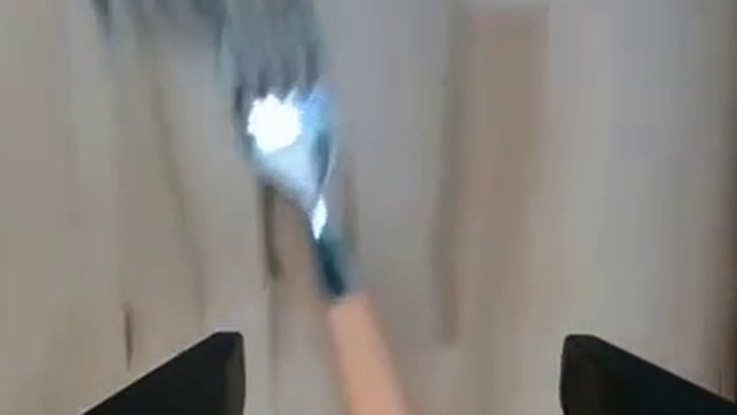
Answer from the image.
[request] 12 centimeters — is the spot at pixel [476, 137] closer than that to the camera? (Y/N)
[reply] N
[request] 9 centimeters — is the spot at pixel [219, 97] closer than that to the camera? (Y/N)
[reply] N
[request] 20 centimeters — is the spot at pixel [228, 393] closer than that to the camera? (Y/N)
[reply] Y
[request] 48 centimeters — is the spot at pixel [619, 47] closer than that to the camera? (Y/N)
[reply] Y
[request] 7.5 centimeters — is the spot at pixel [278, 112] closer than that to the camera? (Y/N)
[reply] N
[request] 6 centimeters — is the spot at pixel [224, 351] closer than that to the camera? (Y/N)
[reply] N
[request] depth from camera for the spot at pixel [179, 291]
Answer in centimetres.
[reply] approx. 17.1 centimeters
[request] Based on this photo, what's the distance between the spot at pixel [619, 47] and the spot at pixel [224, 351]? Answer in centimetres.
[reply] approx. 15.2 centimeters
